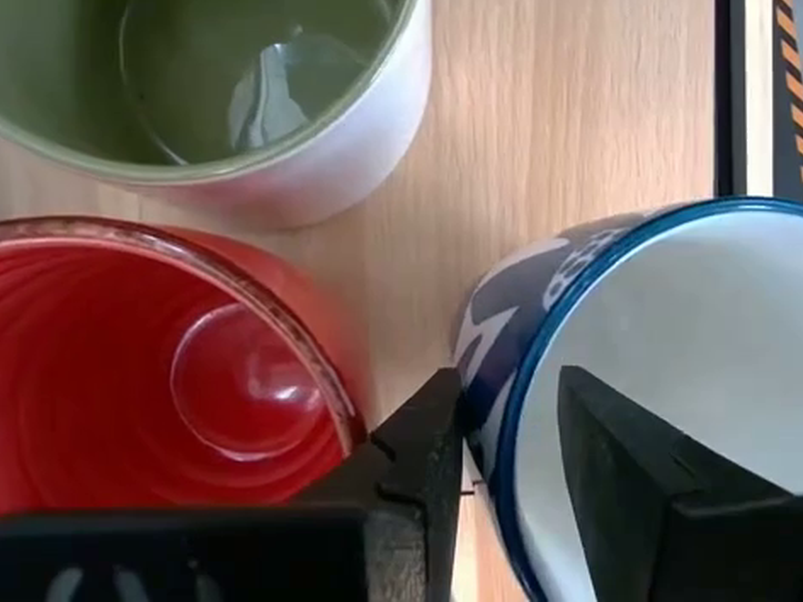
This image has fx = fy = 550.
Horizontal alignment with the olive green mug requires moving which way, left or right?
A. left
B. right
A.
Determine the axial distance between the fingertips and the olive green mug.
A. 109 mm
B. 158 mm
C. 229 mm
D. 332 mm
A.
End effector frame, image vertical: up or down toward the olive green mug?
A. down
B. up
B.
